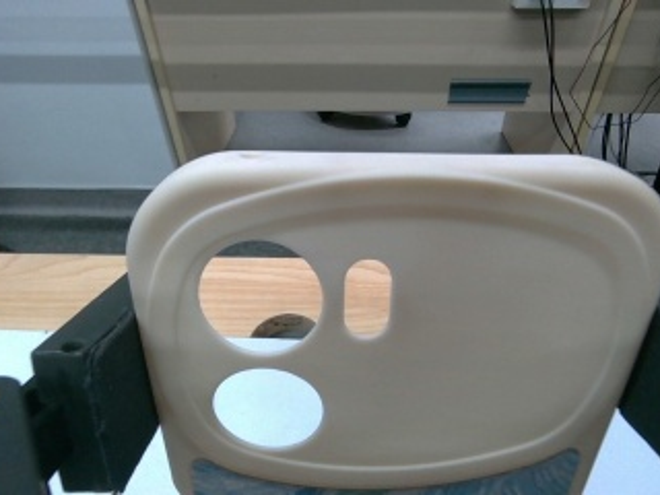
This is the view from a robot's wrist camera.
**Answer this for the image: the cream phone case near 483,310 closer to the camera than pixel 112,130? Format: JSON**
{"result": true}

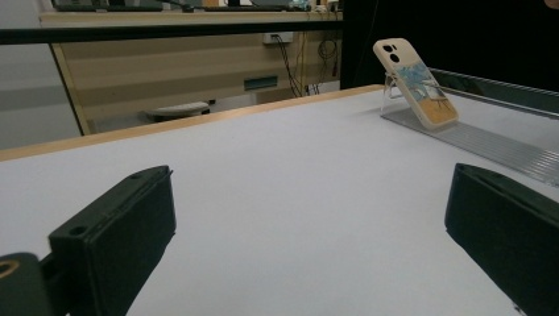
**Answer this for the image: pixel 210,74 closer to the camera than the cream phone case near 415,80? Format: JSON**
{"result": false}

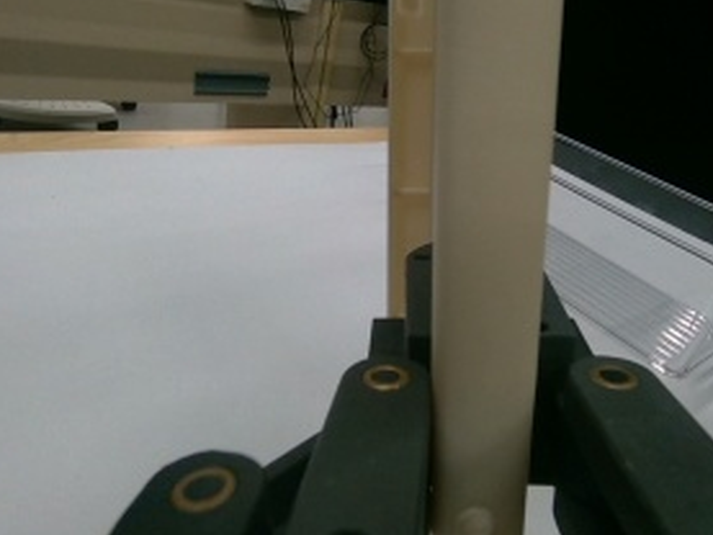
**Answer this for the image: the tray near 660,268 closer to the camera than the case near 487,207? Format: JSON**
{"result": false}

